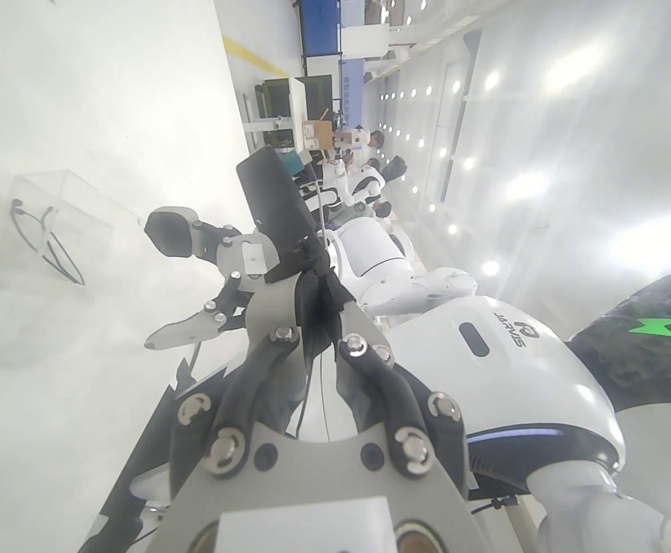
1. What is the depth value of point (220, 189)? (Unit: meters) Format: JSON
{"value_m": 0.554}
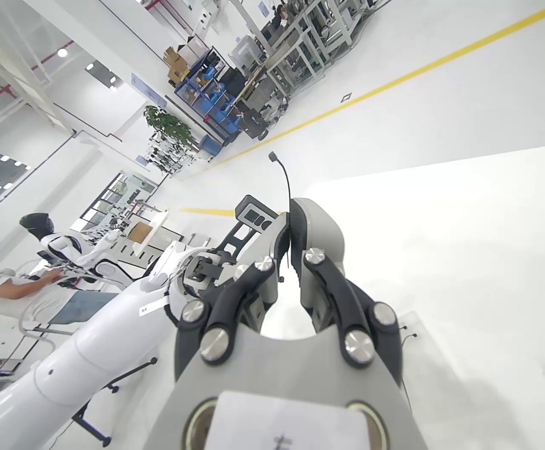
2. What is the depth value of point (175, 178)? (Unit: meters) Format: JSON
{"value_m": 6.154}
